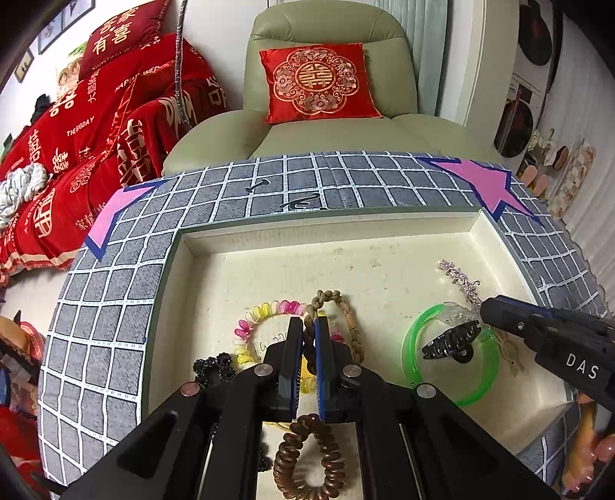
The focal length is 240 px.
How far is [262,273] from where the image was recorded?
0.610 ft

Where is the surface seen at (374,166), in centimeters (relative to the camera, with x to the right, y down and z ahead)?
(8.8, -13.2, 29.6)

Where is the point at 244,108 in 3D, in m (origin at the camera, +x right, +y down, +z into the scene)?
(-0.297, -0.699, 0.877)

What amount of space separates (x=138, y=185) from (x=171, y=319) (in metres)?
0.289

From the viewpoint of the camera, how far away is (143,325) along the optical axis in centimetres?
15.7

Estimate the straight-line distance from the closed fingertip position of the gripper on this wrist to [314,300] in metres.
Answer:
0.028

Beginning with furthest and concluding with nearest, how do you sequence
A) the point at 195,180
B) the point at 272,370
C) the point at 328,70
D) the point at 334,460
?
the point at 328,70 → the point at 195,180 → the point at 334,460 → the point at 272,370

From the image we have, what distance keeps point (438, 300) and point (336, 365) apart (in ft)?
0.405

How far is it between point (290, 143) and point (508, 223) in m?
0.550

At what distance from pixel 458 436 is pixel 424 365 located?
0.096 meters

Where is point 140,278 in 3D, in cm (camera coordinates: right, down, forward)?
(-16.4, 1.4, 18.5)

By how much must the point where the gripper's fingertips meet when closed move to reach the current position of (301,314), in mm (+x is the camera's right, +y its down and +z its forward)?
(-6, 0, 28)

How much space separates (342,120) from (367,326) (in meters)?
0.752

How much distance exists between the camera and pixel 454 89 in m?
0.744

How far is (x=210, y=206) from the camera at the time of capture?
0.247m

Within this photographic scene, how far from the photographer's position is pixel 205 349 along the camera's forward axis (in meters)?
0.146

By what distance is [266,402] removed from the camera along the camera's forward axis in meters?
0.068

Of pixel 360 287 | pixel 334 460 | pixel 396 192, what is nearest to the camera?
pixel 334 460

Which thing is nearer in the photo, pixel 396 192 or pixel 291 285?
pixel 291 285

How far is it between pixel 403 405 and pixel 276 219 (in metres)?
0.156

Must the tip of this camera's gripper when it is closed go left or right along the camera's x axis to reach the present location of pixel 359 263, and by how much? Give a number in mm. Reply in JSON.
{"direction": "right", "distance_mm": 40}

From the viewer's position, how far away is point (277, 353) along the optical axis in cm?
9.4

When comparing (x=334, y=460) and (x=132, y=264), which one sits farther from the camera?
(x=132, y=264)

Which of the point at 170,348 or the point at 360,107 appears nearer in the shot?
the point at 170,348

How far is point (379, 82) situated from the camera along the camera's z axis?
73.9cm

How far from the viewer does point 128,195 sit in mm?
284

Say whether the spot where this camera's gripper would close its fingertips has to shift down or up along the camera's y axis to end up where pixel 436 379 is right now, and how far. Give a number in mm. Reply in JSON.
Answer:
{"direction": "down", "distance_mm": 42}
